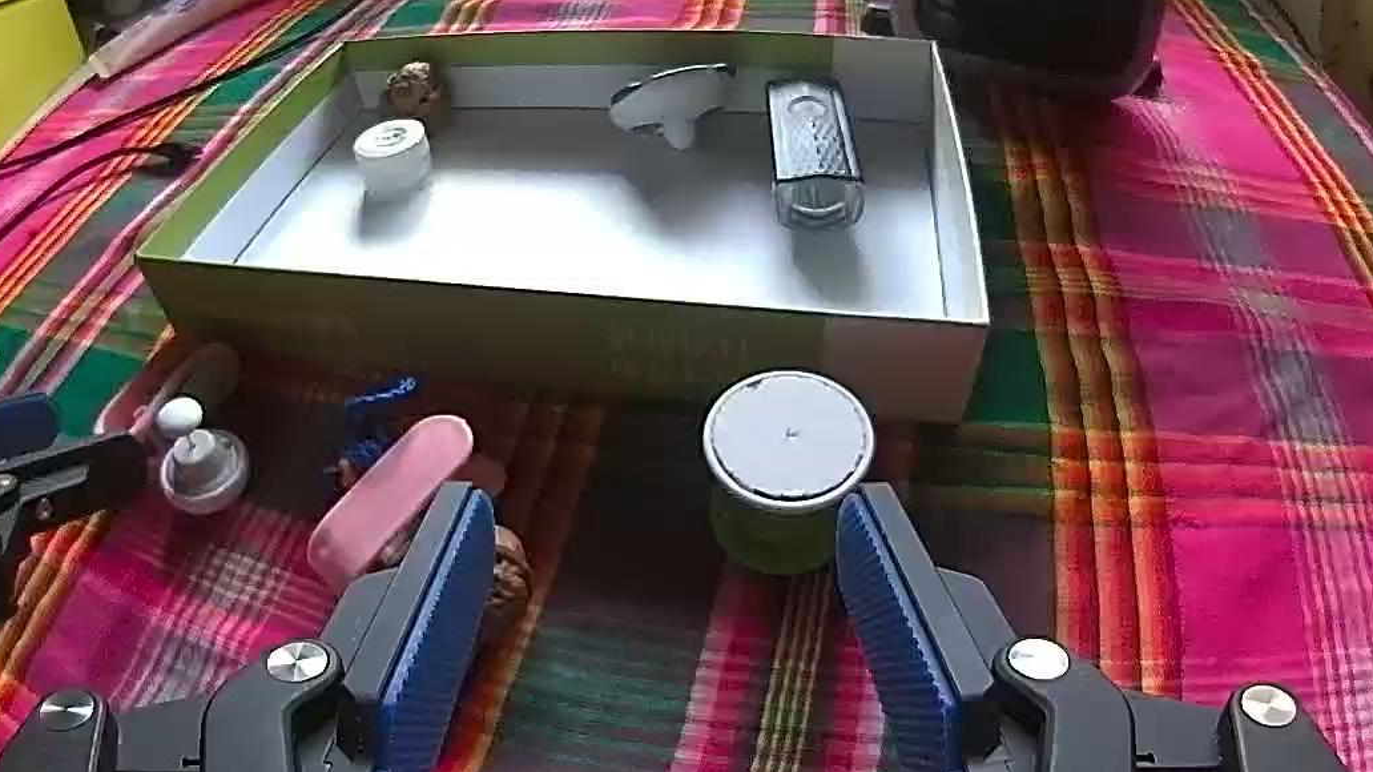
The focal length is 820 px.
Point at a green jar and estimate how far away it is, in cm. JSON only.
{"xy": [782, 469], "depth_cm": 15.4}
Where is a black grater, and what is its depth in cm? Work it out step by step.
Position in the image: (809, 149)
Opposite edges: (771, 157), (854, 150)
Span in pixels = √((854 − 771)² + (157 − 150)²) = 83 px
Real span ≈ 2.6 cm
Distance from the camera = focal length × real span / span in pixels = 820 × 2.6 / 83 = 25.7 cm
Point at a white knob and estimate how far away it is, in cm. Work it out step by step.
Position in the image: (669, 103)
Opposite edges: (608, 107), (723, 107)
Span in pixels = 723 − 608 = 115 px
Real span ≈ 4.0 cm
Distance from the camera = focal length × real span / span in pixels = 820 × 4.0 / 115 = 28.5 cm
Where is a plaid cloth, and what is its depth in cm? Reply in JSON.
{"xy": [1261, 415], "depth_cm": 18.2}
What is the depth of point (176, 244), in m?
0.231
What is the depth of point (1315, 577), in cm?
14.4
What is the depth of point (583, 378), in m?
0.205
